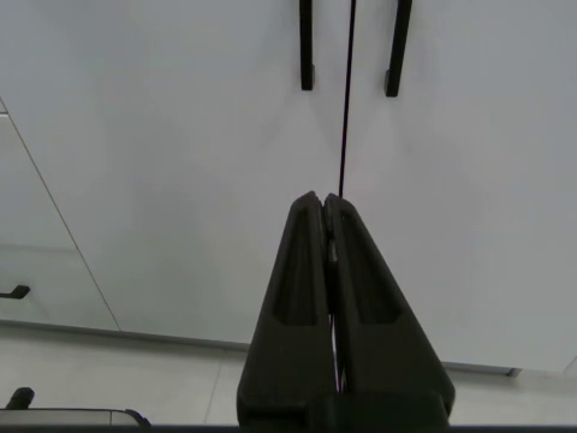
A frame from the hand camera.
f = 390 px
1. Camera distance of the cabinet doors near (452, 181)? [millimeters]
419 millimetres
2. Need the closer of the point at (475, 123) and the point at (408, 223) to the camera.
the point at (475, 123)
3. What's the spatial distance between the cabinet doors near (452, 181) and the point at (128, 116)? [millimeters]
355 millimetres
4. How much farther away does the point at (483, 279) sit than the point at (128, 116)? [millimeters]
88 millimetres
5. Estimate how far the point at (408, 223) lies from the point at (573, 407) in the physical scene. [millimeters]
548 millimetres
